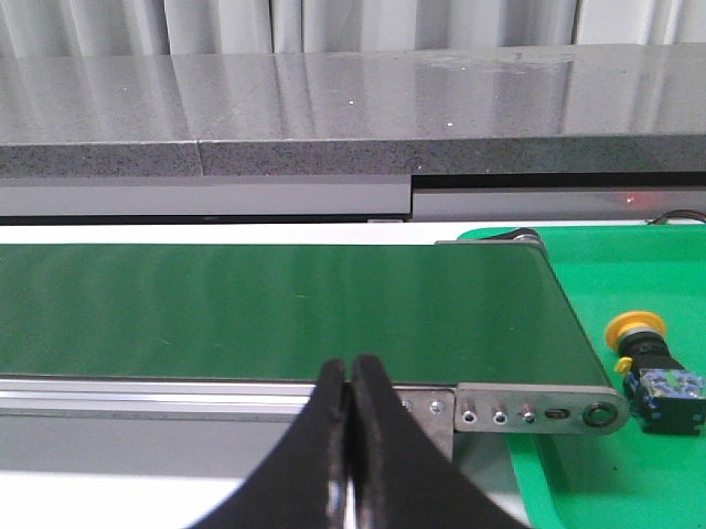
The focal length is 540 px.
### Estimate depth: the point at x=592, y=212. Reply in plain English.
The depth is 57.8 cm.

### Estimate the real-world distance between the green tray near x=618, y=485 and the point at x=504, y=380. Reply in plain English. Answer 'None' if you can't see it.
Just about 9.4 cm.

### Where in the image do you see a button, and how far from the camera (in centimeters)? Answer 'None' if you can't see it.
x=649, y=364, 33.2 cm

